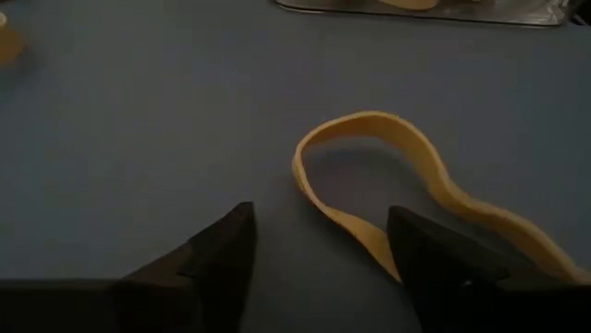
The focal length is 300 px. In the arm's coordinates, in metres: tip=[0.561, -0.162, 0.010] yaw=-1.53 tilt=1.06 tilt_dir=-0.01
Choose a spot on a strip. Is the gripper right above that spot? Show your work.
Strip: pixel (376, 124)
Where the gripper would land: (323, 227)
Gap right in the image ≈ 0.021 m
Gap up in the image ≈ 0.038 m
Image right, in the arm's axes = (cos(yaw), sin(yaw)) = (cos(-1.53), sin(-1.53)) = (0.041, -0.999)
Image up, in the arm's axes = (-sin(yaw), cos(yaw)) = (0.999, 0.041)
Move = gap right × image right + gap up × image up = 0.021 × (0.041, -0.999) + 0.038 × (0.999, 0.041) = (0.039, -0.019) m
Goal = tip + move = (0.561, -0.162) + (0.039, -0.019) = (0.600, -0.181) m
Length of the move = √(0.039² + (-0.019)²) = 0.043 m
Lined up (within 0.02 m)? 0.043 ≥ 0.02, so no
